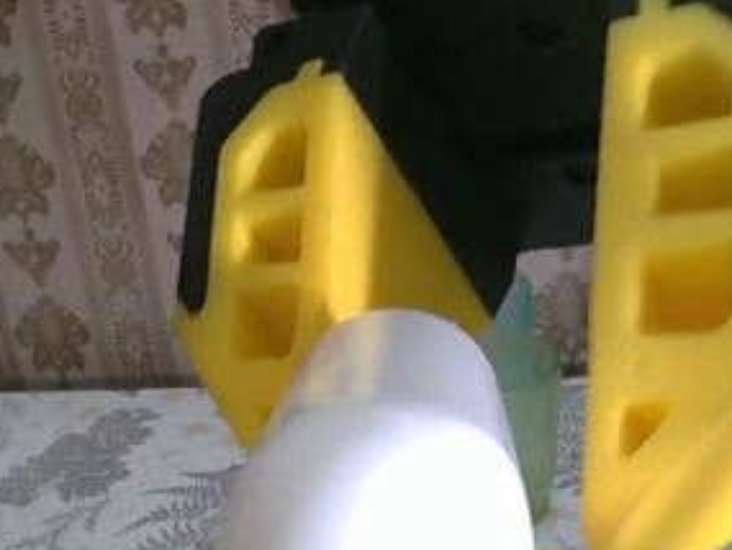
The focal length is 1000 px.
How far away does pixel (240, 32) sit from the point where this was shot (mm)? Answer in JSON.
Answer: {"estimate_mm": 716}
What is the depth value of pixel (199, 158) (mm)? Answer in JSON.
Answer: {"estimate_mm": 149}
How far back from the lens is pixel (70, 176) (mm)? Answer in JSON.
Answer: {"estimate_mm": 782}
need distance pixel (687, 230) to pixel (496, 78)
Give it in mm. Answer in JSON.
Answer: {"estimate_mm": 62}
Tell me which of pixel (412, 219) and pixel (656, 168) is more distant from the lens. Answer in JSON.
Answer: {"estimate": "pixel (412, 219)"}
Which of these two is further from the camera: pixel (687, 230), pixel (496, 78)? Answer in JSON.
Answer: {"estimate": "pixel (496, 78)"}
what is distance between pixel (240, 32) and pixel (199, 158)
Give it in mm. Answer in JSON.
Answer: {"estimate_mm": 592}
